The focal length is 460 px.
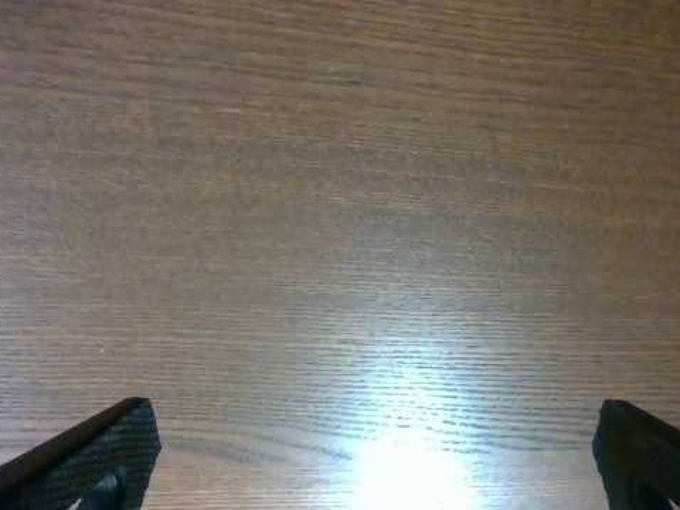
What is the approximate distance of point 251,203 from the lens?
19.7cm

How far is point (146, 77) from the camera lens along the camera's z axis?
0.588 feet

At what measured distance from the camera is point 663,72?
0.194 m

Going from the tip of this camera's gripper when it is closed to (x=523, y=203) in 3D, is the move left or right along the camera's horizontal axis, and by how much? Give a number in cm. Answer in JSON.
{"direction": "right", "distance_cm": 7.9}

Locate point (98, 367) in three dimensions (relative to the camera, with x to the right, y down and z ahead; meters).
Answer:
(-0.108, 0.051, 0.214)

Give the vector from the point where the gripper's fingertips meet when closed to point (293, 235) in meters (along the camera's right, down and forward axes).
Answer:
(-0.026, -0.043, 0.108)

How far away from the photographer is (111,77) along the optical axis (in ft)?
0.585

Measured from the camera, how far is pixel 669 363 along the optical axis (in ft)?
0.794

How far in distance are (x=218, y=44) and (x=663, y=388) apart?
287mm

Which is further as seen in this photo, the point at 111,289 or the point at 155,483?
the point at 155,483

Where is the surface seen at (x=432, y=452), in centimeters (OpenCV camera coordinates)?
(5.1, 10.7, 24.5)

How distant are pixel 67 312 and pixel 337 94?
0.148 m

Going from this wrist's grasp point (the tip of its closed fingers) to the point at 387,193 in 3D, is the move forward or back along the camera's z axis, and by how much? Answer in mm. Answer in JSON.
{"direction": "forward", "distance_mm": 105}

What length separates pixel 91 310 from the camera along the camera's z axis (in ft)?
0.674

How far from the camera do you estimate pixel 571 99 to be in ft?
0.637

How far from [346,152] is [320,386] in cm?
11.3

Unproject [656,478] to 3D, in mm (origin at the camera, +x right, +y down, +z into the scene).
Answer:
(52, 37, 71)

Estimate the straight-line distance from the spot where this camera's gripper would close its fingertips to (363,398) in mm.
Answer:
141

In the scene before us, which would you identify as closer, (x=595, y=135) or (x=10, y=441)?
(x=595, y=135)

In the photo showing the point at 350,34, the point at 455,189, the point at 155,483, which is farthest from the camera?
the point at 155,483

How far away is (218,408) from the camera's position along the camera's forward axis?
0.225 metres

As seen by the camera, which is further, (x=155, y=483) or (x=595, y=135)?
(x=155, y=483)

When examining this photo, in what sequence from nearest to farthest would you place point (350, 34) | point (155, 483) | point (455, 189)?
point (350, 34), point (455, 189), point (155, 483)

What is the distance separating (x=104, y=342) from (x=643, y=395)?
11.10 inches

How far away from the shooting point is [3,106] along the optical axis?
0.587 feet

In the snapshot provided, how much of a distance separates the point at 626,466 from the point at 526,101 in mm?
157

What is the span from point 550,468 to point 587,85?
0.208 metres
